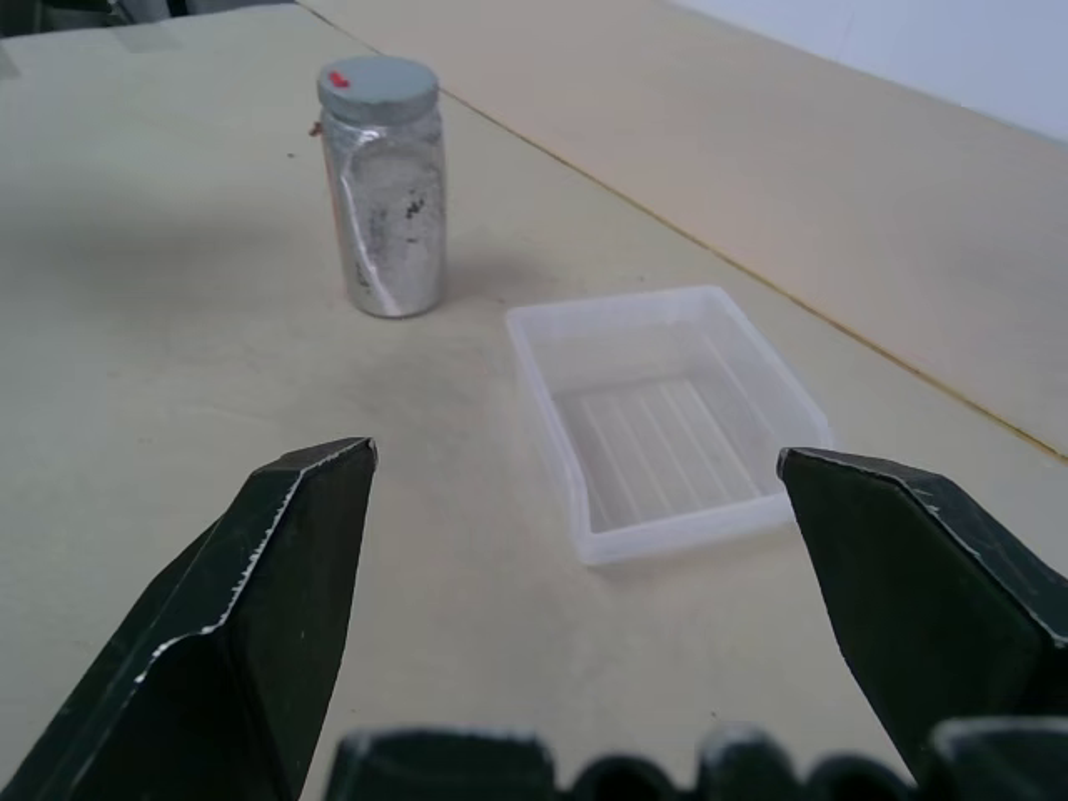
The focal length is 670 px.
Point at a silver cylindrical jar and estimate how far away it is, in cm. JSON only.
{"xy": [384, 151], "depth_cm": 27.6}
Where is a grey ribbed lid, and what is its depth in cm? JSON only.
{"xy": [372, 90], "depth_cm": 26.9}
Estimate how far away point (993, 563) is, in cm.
6.4
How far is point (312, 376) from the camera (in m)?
0.30
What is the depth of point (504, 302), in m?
0.35
